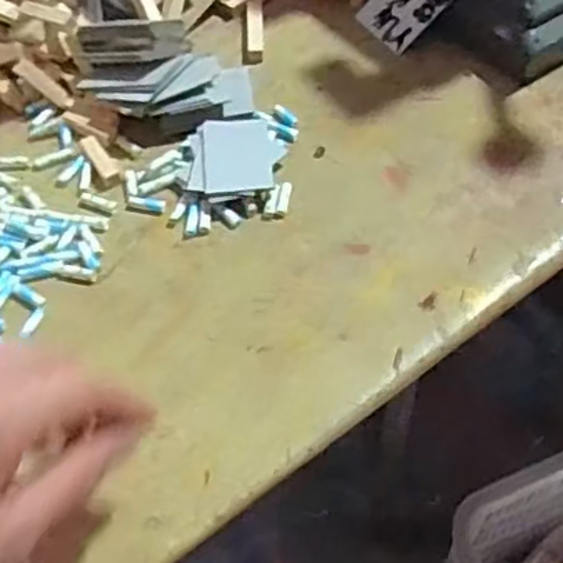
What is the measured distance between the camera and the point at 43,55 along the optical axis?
509 mm

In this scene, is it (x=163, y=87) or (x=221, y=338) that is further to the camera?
(x=163, y=87)

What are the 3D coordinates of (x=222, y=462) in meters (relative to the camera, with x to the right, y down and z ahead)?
(-0.028, 0.087, 0.372)

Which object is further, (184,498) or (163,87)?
(163,87)

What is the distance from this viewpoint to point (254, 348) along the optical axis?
1.342 ft

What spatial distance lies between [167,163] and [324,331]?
0.152 meters

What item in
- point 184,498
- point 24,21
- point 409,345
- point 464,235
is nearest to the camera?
point 184,498

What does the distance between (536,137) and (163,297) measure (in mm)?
255

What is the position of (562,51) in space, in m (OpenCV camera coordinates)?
(0.196, -0.160, 0.529)

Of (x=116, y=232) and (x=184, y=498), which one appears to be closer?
(x=184, y=498)

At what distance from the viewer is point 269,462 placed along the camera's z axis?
0.371 m

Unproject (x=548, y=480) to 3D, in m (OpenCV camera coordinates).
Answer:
(0.280, 0.209, 0.815)

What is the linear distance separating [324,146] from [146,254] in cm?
13.5

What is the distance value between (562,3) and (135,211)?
0.313m

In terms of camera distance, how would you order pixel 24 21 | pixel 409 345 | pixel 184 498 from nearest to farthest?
pixel 184 498 → pixel 409 345 → pixel 24 21

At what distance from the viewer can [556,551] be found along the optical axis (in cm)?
98.1

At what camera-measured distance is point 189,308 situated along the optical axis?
42.6cm

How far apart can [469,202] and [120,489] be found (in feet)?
0.843

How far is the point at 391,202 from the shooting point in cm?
46.6

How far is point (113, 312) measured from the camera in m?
0.424

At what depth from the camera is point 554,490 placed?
2.741 ft

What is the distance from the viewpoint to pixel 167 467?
37.2cm

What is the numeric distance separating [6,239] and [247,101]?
0.576 feet
